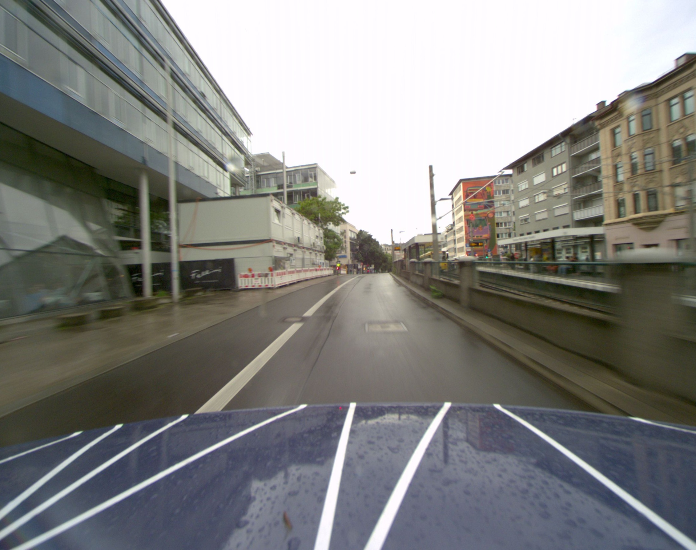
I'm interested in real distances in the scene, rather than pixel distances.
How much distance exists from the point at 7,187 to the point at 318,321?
12791 mm

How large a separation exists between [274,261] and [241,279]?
2.17 m

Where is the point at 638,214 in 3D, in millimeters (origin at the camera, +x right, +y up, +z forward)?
(27168, 5616, 25439)

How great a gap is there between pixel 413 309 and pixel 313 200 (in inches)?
1200

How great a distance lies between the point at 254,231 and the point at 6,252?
31.7 feet

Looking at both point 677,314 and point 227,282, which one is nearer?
point 677,314

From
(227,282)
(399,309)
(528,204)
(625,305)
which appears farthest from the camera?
(528,204)

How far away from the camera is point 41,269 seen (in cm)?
1617

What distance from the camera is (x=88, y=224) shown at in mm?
14008

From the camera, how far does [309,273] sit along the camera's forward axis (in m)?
25.4

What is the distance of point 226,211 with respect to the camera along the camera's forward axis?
56.8ft

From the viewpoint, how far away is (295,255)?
21.8m

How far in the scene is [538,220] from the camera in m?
40.6

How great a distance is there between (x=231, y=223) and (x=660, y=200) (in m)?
36.0

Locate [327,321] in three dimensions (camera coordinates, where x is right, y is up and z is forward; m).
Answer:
(-0.57, -1.28, 7.93)

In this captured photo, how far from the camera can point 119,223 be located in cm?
2145

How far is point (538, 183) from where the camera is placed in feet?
131

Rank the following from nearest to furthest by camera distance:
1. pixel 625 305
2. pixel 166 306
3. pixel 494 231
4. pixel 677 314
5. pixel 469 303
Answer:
pixel 677 314
pixel 625 305
pixel 469 303
pixel 166 306
pixel 494 231

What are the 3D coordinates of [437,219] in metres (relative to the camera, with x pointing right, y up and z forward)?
(3.98, 2.47, 12.37)

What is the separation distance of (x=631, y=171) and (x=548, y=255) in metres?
15.5

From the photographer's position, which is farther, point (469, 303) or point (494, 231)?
point (494, 231)

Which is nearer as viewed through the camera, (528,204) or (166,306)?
(166,306)

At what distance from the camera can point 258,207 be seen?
17100 mm
